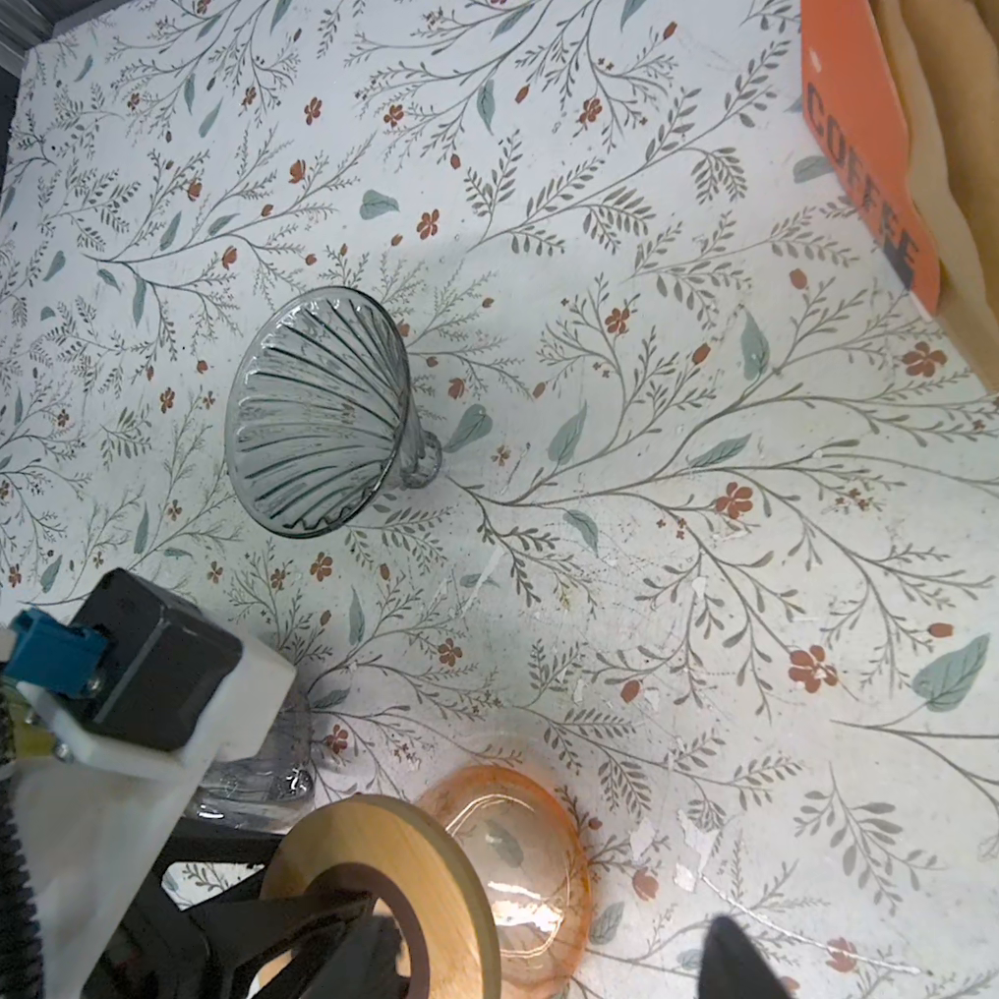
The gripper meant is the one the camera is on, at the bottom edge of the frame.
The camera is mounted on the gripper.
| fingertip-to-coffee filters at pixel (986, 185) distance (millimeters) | 233 |
